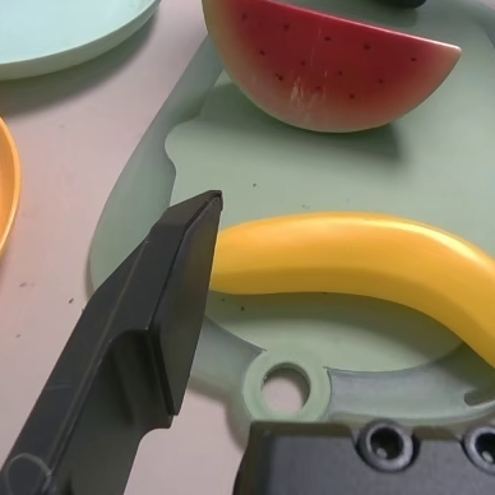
Question: For a loop over y counting up from 0 in top-left-origin pixel coordinates, which is reached first, the banana or the watermelon wedge?
Answer: The watermelon wedge

Question: After the wrist spins the camera 180 degrees about its viewing axis, where does the banana appear, left or right?
Answer: Left

Question: Rotating the image by a full turn, which half holds the watermelon wedge, left or right?
Answer: Right

